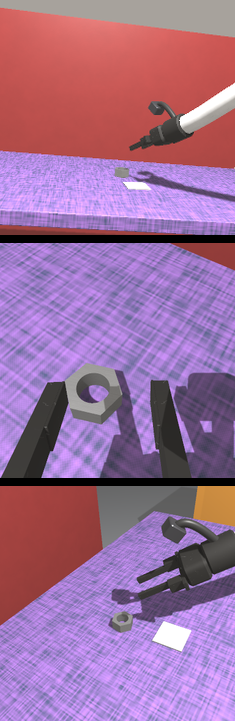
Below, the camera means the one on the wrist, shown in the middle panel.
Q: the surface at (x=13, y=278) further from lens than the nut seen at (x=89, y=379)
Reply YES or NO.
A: YES
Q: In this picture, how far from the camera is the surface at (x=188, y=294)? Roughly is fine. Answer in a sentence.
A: The camera is 271 mm from the surface at (x=188, y=294).
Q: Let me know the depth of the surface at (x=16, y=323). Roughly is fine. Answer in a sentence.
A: The surface at (x=16, y=323) sits about 244 mm away.
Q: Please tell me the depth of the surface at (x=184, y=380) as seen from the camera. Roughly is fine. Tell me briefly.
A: Estimated at 214 mm.
